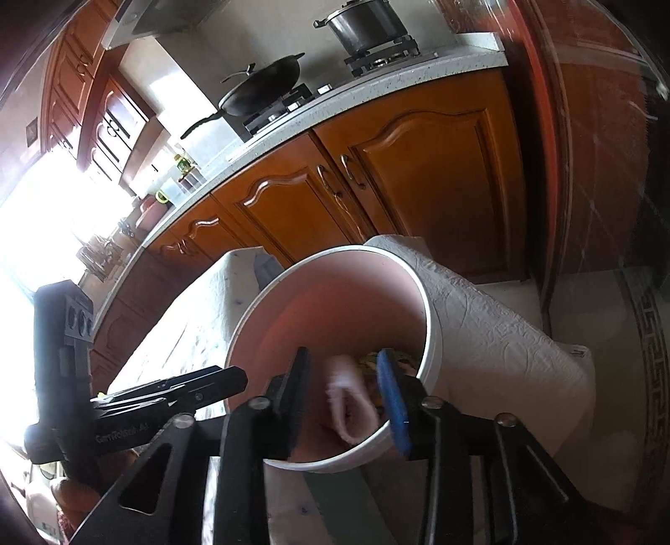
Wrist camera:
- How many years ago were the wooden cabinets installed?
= Cannot be determined from the photo.
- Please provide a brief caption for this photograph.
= Gripper reaching towards a pink-lined container in a kitchen
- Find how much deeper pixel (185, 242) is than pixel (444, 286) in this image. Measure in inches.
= 25.1
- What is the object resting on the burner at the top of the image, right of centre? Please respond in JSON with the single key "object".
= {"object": "lidded cooking pot"}
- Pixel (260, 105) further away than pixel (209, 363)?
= Yes.
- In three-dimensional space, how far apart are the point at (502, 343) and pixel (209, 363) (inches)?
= 16.0
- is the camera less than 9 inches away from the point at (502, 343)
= No.
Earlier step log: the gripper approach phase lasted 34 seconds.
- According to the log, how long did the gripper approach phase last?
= The gripper approach phase lasted 34 seconds.
